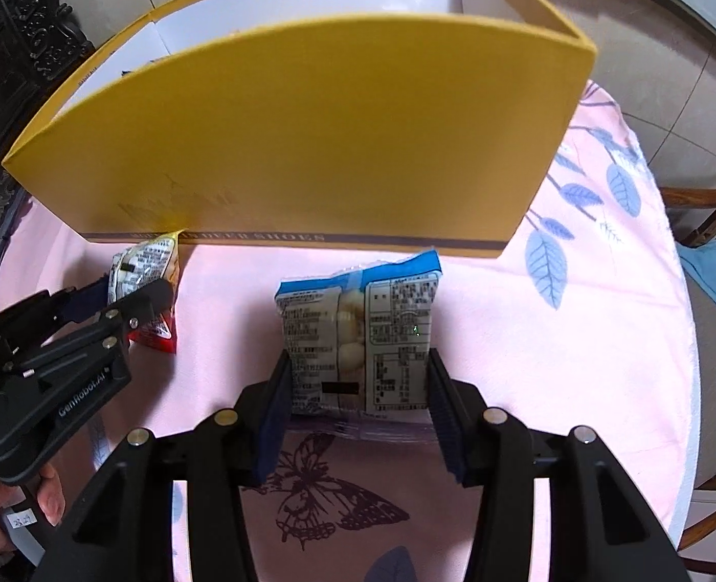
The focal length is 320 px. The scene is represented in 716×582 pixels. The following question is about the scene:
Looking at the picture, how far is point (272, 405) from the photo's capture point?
0.09 metres

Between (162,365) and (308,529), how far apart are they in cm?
11.8

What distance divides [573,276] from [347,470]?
15.1 centimetres

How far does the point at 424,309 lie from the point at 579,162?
17.5cm

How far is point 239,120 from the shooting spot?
8.4cm

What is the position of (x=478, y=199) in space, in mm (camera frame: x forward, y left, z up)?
(110, -46, 34)

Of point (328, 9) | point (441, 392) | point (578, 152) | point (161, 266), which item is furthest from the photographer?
point (328, 9)

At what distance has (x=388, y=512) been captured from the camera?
0.12 meters

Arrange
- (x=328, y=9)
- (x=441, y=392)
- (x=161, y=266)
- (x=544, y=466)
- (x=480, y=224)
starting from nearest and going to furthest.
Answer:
(x=544, y=466)
(x=441, y=392)
(x=480, y=224)
(x=161, y=266)
(x=328, y=9)

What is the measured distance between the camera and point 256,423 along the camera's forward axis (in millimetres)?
77

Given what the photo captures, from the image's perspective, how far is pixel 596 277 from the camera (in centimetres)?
13.9

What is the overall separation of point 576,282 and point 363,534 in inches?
6.52

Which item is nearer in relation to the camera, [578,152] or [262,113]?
[262,113]

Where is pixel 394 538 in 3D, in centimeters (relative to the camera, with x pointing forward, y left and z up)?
(10.9, -1.6, -11.3)

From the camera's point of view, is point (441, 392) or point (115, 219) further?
point (115, 219)

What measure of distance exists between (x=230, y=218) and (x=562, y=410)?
0.615 feet

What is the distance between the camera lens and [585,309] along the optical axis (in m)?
0.14

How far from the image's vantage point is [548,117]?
67 mm

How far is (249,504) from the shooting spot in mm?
121

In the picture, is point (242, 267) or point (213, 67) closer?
point (213, 67)

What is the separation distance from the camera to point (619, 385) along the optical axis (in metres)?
0.12

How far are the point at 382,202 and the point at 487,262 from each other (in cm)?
6.9

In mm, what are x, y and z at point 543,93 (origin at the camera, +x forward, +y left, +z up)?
(60, -49, 51)
